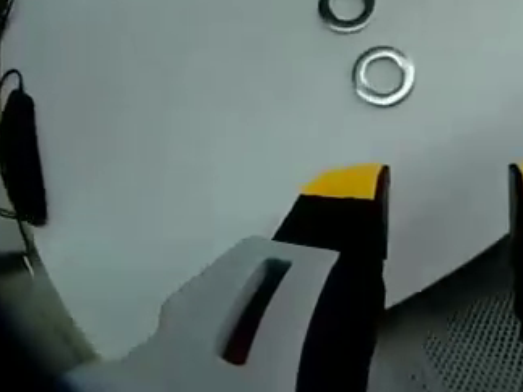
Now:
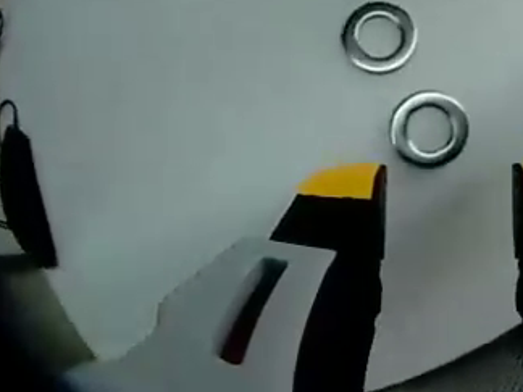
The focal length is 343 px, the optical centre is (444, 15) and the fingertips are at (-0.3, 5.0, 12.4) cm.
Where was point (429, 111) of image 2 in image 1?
[385, 61]
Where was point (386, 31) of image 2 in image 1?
[353, 0]
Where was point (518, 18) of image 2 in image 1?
out of view
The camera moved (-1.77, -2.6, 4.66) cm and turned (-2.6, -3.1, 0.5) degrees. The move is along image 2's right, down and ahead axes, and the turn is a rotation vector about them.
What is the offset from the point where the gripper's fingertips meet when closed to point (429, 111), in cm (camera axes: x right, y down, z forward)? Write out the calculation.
Same point in image 1: (385, 61)
Lens distortion: small
Corrected for the turn = (385, 61) rotated by (2.6, 3.1, -0.5) degrees = (405, 45)
Disparity in y = 45 - 111 = -66 px
Pixels from centre = 45 - 15 = 30 px
Depth = (focal length · move down - pixels from centre · move ahead) / disparity = (343 · (-2.6) - 30 · 4.66) / (-66) = (-891.8 - 139.8) / (-66) = -1031.6 / (-66) = 15.6 cm
Right of the camera = (x - centre x) · depth / focal length = (429 - 444) · 15.6 / 343 = -0.7 cm
Down from the camera = (y - centre y) · depth / focal length = (111 - 15) · 15.6 / 343 = 4.4 cm
Offset = (right, down, depth) - fingertips = (-0.7, 4.4, 15.6) - (-0.3, 5.0, 12.4) = (-0.4, -0.6, 3.2) cm
Between the fingers? no
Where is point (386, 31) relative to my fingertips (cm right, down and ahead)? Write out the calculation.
Same point in image 1: (353, 0)
Lens distortion: small
Corrected for the turn = (353, 0) rotated by (2.6, 3.1, -0.5) degrees = (372, -15)
Disparity in y = -15 - 31 = -46 px
Pixels from centre = -15 - 15 = -30 px
Depth = (focal length · move down - pixels from centre · move ahead) / disparity = (343 · (-2.6) - (-30) · 4.66) / (-46) = (-891.8 - (-139.8)) / (-46) = -752 / (-46) = 16.3 cm
Right of the camera = (x - centre x) · depth / focal length = (386 - 444) · 16.3 / 343 = -2.8 cm
Down from the camera = (y - centre y) · depth / focal length = (31 - 15) · 16.3 / 343 = 0.8 cm
Offset = (right, down, depth) - fingertips = (-2.8, 0.8, 16.3) - (-0.3, 5.0, 12.4) = (-2.5, -4.2, 3.9) cm
Between the fingers? no
